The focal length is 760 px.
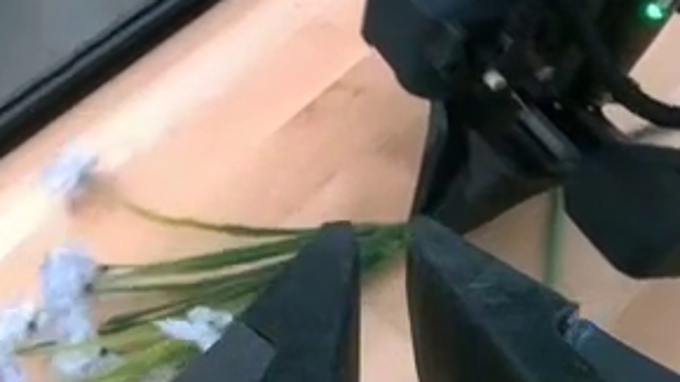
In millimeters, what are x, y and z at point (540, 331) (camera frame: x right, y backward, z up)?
(19, -73, -13)

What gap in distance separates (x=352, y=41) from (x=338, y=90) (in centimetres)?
3.9

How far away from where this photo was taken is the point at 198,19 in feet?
1.54

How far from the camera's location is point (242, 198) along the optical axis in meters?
0.38

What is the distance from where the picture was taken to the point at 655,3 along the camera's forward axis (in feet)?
0.83

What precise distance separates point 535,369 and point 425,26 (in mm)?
189

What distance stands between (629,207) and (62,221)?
0.906 ft

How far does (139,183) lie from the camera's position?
39.6 centimetres

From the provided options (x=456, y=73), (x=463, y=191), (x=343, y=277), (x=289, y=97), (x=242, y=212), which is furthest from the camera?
(x=289, y=97)

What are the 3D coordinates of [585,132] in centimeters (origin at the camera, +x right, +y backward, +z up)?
(8.7, -27.4, 2.1)

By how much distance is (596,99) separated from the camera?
28.1cm

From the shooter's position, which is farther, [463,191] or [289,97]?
[289,97]

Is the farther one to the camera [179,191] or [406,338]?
[179,191]

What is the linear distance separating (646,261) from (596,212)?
0.02 m

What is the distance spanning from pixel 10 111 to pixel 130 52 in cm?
7.7

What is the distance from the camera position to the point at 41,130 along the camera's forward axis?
432 mm

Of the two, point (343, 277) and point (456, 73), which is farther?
point (456, 73)

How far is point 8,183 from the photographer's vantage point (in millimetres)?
411

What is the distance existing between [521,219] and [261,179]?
0.421 ft

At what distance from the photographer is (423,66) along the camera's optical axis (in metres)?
0.25

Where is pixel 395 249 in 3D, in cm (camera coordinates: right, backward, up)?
(2.4, -34.7, -2.6)

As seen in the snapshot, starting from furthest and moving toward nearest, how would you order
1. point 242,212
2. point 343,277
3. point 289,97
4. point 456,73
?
1. point 289,97
2. point 242,212
3. point 456,73
4. point 343,277

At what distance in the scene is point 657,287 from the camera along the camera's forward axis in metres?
0.32
